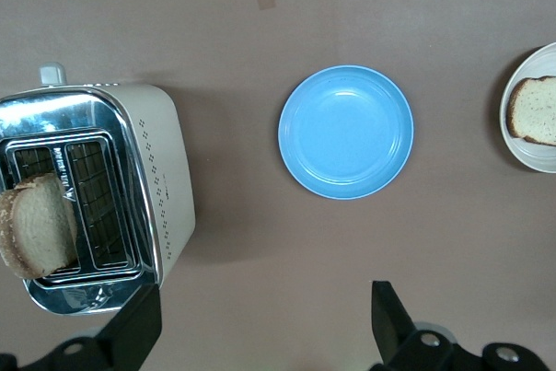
**Of the two sideways gaps around the slice @ x=35, y=228, is the gap to the left border the smaller one?**
yes

**Which way, right or left, should the toaster @ x=109, y=138 be pushed, as seen from the camera, to bring it to the middle of the picture?**
right

